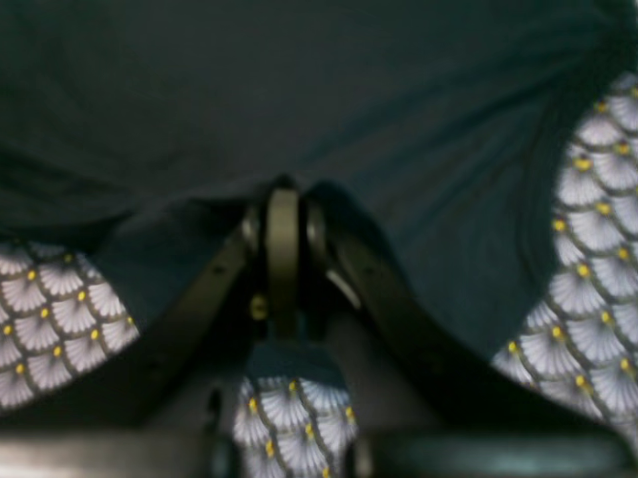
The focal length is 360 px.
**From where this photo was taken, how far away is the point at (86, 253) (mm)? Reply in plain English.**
About 229 millimeters from the camera.

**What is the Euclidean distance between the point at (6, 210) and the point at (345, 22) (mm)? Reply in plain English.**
My estimate is 255 millimeters.

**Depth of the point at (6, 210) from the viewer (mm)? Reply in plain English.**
It's 229 millimeters away.

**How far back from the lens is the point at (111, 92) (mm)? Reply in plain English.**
About 235 millimeters from the camera.

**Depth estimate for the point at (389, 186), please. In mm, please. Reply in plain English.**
Its depth is about 229 millimeters.

